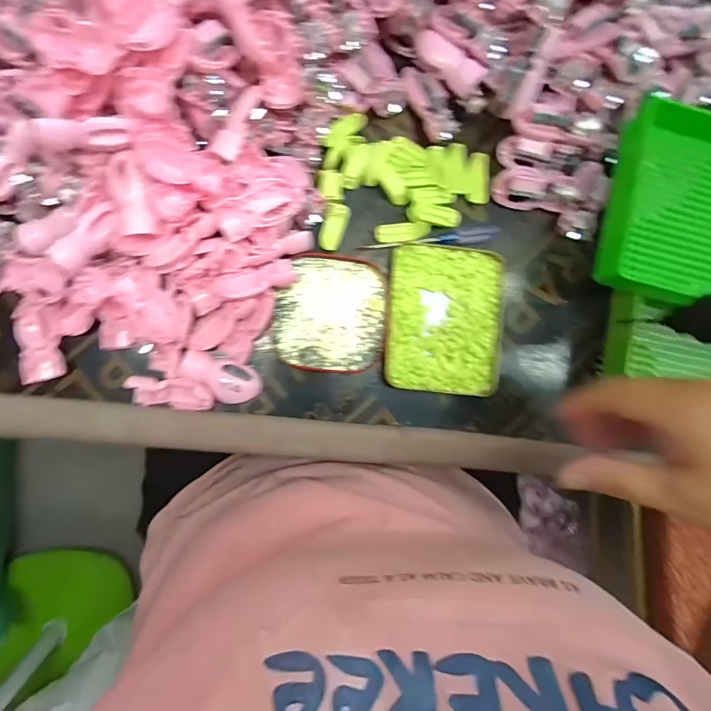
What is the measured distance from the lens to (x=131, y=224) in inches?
12.33

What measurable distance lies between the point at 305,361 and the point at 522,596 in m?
0.222

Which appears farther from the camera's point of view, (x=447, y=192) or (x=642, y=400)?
(x=447, y=192)

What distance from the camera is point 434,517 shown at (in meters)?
0.343

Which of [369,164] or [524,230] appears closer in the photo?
[369,164]

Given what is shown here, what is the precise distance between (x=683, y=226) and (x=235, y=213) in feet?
1.227

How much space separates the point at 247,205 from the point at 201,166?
4.7 cm

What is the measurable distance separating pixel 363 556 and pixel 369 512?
0.227 feet

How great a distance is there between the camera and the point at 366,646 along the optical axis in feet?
0.712

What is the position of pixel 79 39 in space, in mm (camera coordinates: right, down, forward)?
(-184, -210, 262)

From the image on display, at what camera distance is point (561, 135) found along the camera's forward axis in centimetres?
39.1

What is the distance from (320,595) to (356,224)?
296mm

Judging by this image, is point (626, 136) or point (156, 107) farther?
point (626, 136)

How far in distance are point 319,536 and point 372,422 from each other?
0.373 ft

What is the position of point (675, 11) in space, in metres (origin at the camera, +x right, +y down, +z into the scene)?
(0.287, -0.314, 0.412)

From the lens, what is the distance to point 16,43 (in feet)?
0.915

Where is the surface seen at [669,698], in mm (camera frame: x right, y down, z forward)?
(133, 147, 219)

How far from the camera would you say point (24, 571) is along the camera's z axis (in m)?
0.968

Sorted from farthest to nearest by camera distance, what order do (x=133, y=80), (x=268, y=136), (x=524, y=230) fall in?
1. (x=524, y=230)
2. (x=268, y=136)
3. (x=133, y=80)

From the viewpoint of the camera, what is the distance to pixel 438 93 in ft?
1.273

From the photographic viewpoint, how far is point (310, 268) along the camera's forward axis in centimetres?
38.9

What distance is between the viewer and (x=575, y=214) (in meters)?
0.412

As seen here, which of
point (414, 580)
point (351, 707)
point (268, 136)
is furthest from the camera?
point (268, 136)
